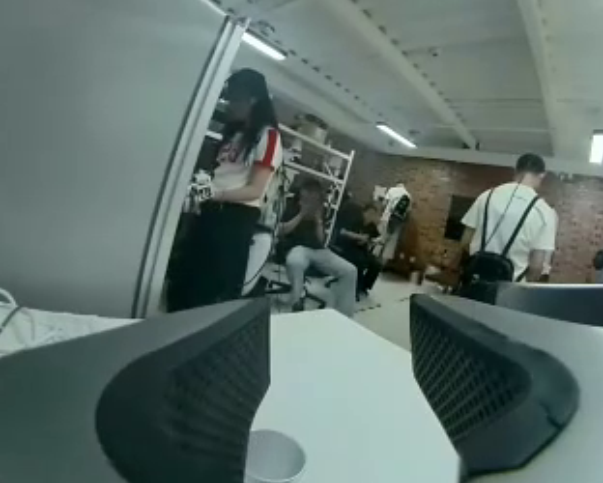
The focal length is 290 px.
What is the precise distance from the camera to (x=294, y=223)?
2.835m

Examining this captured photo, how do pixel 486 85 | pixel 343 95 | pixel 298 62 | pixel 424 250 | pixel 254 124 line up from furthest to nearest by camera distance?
1. pixel 424 250
2. pixel 343 95
3. pixel 298 62
4. pixel 486 85
5. pixel 254 124

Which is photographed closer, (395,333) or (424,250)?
(395,333)

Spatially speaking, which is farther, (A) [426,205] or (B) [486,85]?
(A) [426,205]

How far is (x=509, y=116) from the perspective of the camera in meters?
3.206

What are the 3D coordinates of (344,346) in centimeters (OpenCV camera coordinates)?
(11.3, 29.3, 82.1)

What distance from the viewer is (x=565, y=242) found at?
353.3cm

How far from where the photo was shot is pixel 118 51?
46.0cm

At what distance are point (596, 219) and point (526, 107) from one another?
2197mm

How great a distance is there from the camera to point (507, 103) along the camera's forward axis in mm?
2854

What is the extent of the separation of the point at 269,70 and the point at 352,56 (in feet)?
4.313

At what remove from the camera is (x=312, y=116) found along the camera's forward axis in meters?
4.061

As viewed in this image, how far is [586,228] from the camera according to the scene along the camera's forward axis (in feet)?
10.775

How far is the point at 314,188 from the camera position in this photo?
9.441 feet

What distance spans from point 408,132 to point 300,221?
9.940 ft

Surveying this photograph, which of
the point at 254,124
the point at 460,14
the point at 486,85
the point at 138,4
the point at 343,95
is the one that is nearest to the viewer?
the point at 138,4

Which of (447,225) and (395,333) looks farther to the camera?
(447,225)

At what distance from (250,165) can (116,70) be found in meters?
0.772

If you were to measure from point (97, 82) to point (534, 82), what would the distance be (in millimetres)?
3608

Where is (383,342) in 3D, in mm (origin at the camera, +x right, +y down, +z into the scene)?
(235, 311, 874)

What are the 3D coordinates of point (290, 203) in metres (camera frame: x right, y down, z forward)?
(-0.112, -0.376, 2.989)

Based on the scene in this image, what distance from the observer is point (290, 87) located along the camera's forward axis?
3.992 m

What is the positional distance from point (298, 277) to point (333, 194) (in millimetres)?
2382
